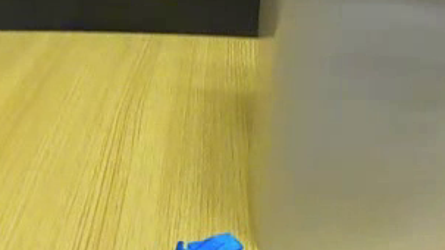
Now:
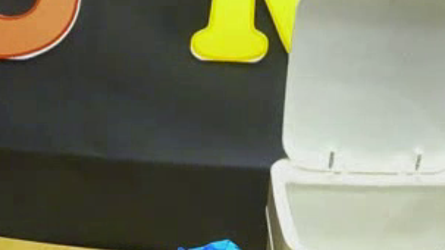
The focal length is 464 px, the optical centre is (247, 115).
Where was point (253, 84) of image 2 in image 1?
out of view
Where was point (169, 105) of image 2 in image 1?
out of view
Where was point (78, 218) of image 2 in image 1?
[52, 6]
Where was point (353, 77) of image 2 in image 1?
out of view
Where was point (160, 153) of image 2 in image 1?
out of view
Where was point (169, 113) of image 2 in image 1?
out of view
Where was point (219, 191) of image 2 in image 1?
out of view
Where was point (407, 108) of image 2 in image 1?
out of view
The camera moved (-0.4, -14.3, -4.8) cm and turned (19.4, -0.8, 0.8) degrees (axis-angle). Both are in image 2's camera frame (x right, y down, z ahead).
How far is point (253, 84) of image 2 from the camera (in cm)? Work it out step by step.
Match in image 1: out of view, so can't triangulate
Estimated depth: about 65.7 cm
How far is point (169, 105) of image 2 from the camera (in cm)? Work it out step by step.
Match in image 1: out of view, so can't triangulate
Estimated depth: about 65.2 cm
